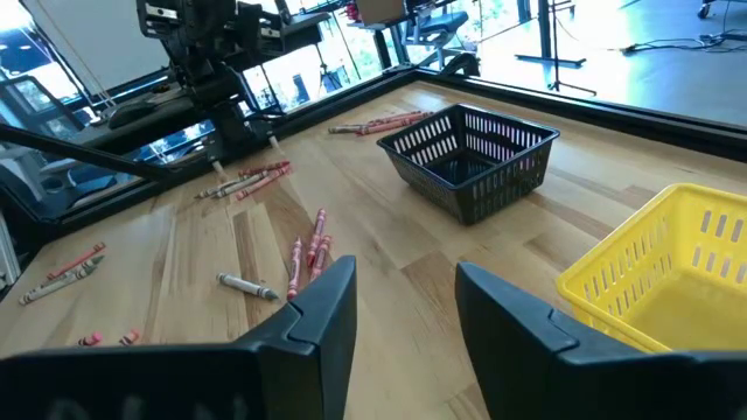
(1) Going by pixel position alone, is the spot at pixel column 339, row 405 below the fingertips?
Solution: Yes.
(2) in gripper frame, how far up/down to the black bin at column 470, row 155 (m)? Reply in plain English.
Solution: The TCP, moving up or down in the tool frame to center on the black bin at column 470, row 155, needs to go 0.038m down.
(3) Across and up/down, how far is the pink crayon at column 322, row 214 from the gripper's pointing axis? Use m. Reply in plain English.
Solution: The in-plane displacement from the gripper axis to the pink crayon at column 322, row 214 amounts to 0.077m to the left and 0.098m down.
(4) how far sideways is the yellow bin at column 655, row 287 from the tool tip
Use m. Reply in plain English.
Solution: 0.156m to the right.
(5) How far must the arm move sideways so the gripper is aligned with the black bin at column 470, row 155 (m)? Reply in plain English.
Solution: For the black bin at column 470, row 155: 0.092m to the right.
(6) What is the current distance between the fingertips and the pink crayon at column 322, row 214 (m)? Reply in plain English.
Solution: 0.328m in a straight line.
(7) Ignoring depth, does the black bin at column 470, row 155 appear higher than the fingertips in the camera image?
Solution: Yes.
